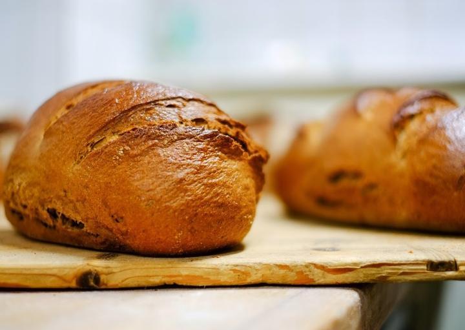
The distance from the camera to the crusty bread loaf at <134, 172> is 56.6cm.
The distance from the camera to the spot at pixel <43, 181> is 60.3cm.
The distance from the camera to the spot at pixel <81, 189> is 58.0cm.
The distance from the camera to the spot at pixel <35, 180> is 61.0cm.
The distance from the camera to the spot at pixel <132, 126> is 58.3cm.
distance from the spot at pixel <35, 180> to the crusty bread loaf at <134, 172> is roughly 9.9cm
